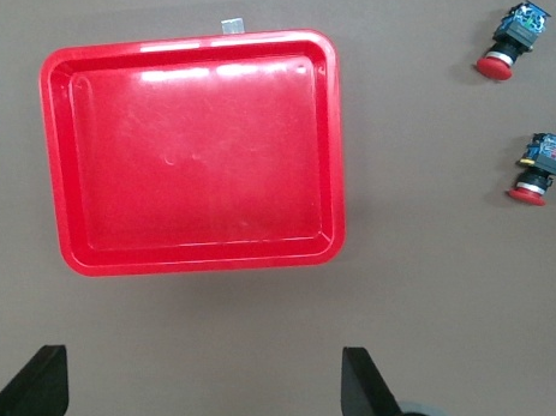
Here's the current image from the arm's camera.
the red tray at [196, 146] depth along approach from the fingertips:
40.0 centimeters
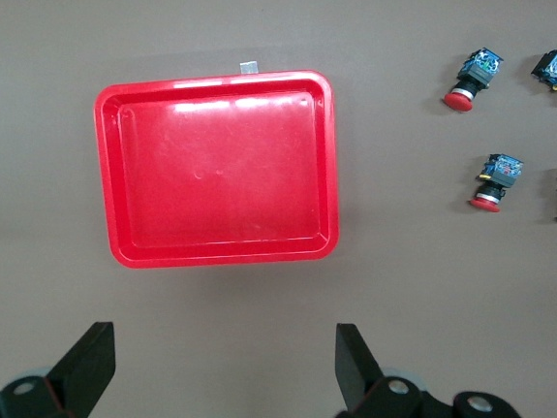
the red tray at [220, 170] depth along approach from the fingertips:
40.3 centimeters
